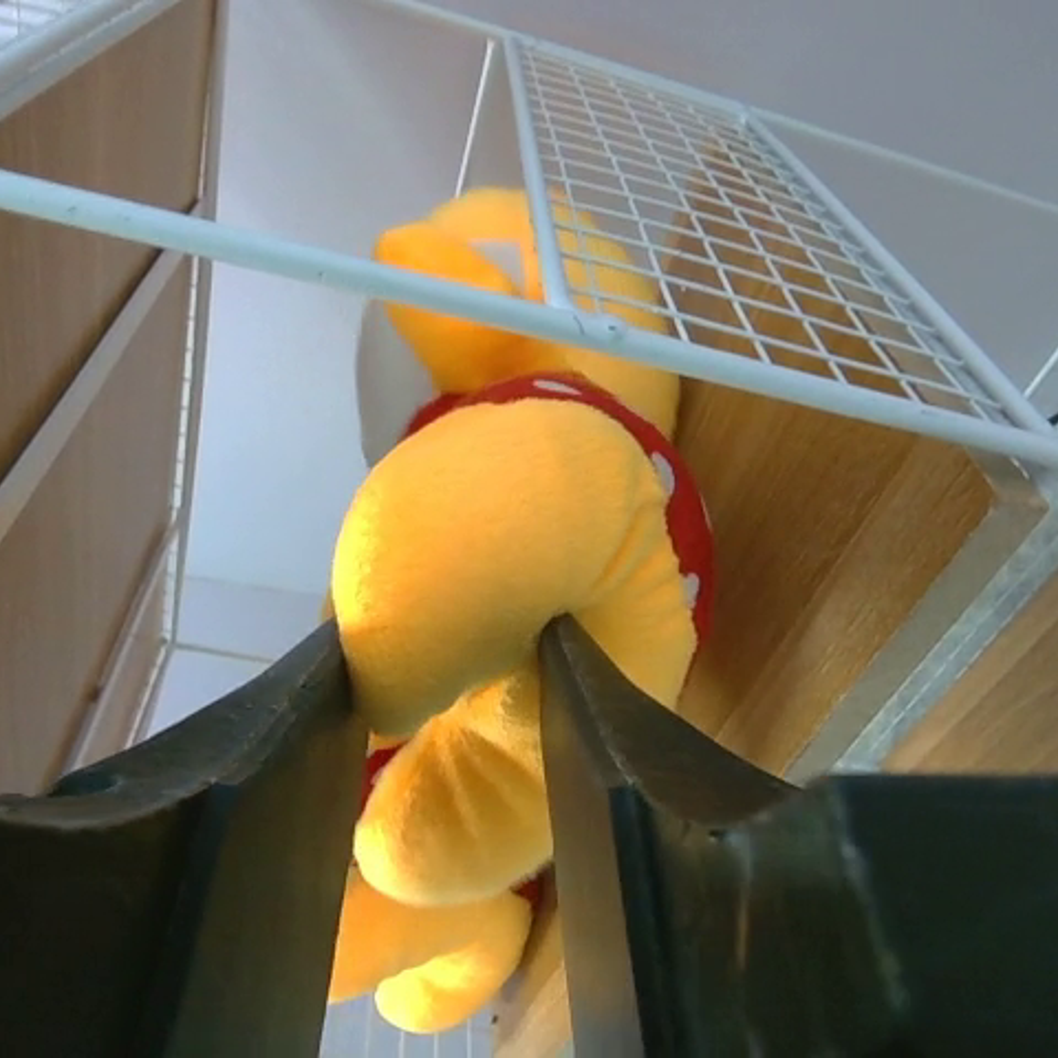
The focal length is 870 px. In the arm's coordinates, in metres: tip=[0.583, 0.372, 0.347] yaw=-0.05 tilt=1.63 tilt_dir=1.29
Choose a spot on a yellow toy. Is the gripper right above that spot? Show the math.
Yellow toy: at (534, 501)
Going straight down, the gripper lands at: (452, 631)
Offset right in the picture ~ 0.031 m
Offset up in the picture ~ -0.002 m
Picture right, in the arm's axes = (cos(yaw), sin(yaw)) = (cos(-0.05), sin(-0.05)) = (0.999, -0.050)
Picture up, in the arm's axes = (-sin(yaw), cos(yaw)) = (0.050, 0.999)
Move = offset right * picture right + offset up * picture up = 0.031 * (0.999, -0.050) + (-0.002) * (0.050, 0.999) = (0.031, -0.004) m
Goal = tip + move = (0.583, 0.372) + (0.031, -0.004) = (0.614, 0.368) m
Length of the move = sqrt(0.031**2 + (-0.004)**2) = 0.031 m
Lined up (within 0.02 m)? 0.031 >= 0.02, so no
